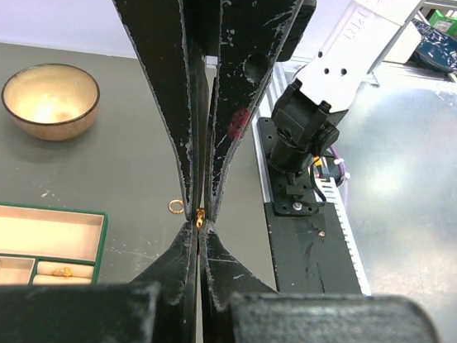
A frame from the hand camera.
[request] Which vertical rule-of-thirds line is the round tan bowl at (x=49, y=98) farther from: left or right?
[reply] Right.
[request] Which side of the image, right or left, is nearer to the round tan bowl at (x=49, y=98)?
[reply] Left.
